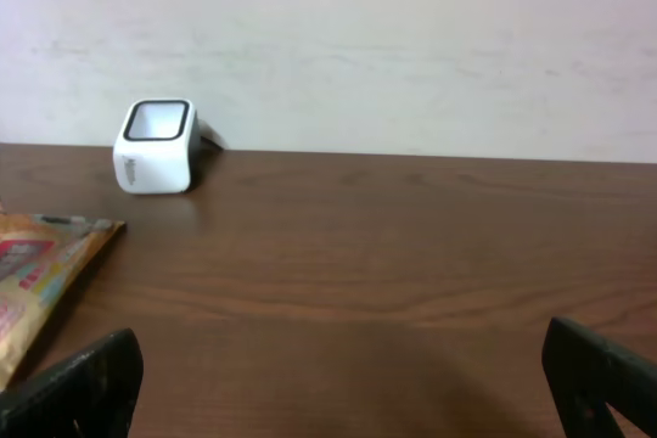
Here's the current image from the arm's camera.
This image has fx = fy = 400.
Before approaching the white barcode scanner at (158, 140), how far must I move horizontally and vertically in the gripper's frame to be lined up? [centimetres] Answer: left by 21 centimetres, then down by 4 centimetres
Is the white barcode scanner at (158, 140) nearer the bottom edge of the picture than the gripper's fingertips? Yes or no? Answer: no
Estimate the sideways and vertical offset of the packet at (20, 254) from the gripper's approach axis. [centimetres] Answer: left by 28 centimetres, then down by 10 centimetres
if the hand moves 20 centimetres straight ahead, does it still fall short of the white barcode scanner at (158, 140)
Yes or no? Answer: yes
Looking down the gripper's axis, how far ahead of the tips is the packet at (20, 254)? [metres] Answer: 0.22 metres
